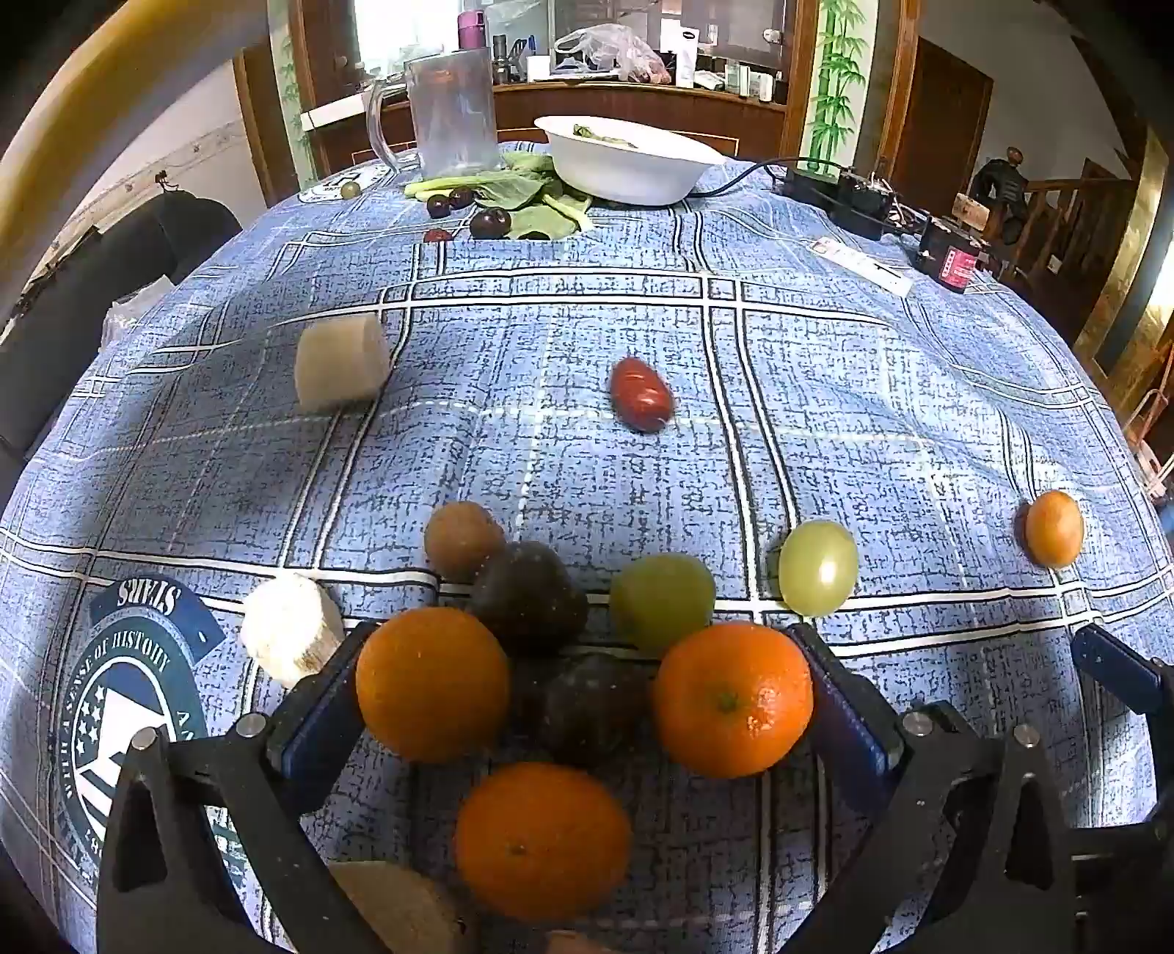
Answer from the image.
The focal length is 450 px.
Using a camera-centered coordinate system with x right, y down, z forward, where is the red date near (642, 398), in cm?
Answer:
(1.9, -3.2, 14.6)
